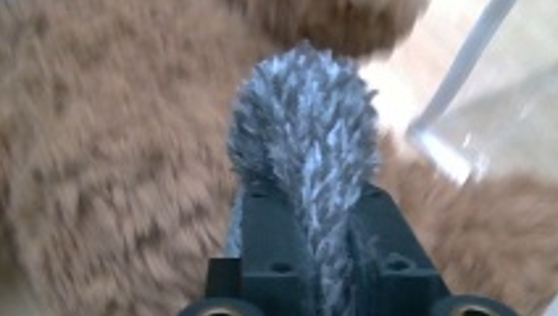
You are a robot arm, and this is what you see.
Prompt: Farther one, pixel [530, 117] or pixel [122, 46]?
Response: My answer is pixel [530, 117].

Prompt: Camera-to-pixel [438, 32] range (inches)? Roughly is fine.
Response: The camera is 16 inches from pixel [438, 32].

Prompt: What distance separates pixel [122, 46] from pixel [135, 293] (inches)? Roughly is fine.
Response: About 3 inches.

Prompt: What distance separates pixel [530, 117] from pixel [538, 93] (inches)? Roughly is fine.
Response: Just about 1 inch.

